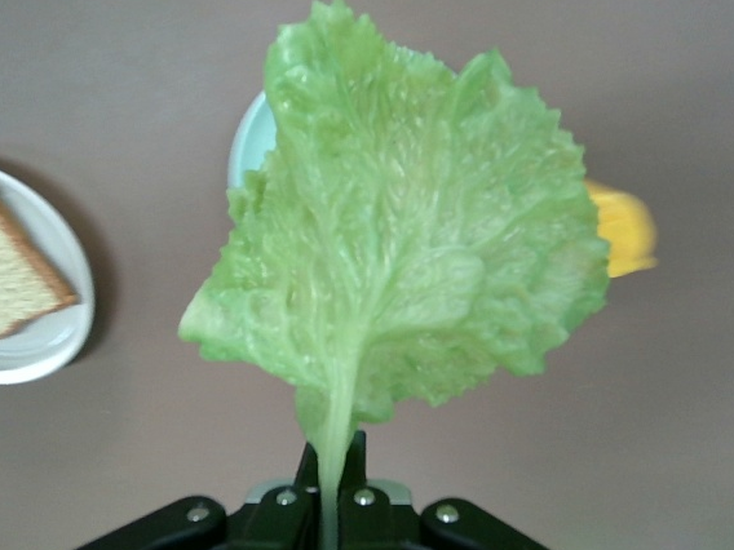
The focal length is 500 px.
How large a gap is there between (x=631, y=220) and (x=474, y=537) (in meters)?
0.20

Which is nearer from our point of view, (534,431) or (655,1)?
(655,1)

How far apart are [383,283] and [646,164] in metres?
0.33

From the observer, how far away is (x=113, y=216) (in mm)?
412

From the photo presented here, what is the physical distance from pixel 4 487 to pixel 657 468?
0.67 m

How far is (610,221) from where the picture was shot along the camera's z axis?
0.25 meters

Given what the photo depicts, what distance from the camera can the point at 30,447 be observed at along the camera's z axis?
1.640ft

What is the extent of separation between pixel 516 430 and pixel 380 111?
41.9 cm

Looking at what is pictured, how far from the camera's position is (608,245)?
14.7 centimetres

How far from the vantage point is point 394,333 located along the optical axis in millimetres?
148

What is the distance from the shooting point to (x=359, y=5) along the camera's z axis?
0.35 m

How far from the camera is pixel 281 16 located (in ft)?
1.17

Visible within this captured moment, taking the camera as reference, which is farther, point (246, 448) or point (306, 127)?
point (246, 448)

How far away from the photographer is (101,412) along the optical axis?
1.585 feet

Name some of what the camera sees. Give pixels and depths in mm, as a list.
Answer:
- lettuce (402, 226): 139 mm

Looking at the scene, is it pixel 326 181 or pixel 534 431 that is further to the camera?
pixel 534 431

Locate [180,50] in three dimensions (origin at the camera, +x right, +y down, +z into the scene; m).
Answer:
(-0.136, -0.164, 0.365)

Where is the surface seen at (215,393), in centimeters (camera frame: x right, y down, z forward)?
(-14.3, 11.2, 47.2)
